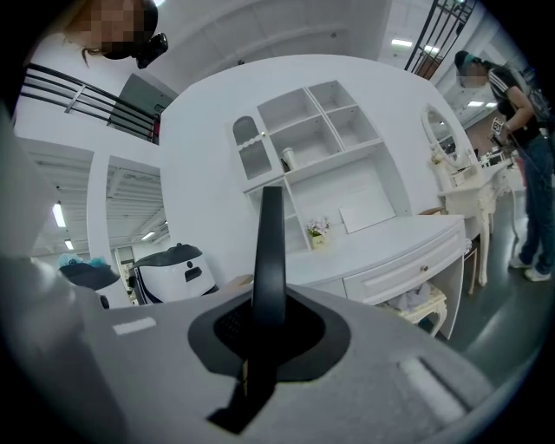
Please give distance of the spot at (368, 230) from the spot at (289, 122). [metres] ~1.06 metres
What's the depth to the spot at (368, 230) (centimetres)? ~74 centimetres
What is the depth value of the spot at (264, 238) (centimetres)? ~8 centimetres
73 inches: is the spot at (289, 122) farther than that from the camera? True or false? False
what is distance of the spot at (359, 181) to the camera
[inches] ~34 inches
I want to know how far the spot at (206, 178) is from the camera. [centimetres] ~124 centimetres
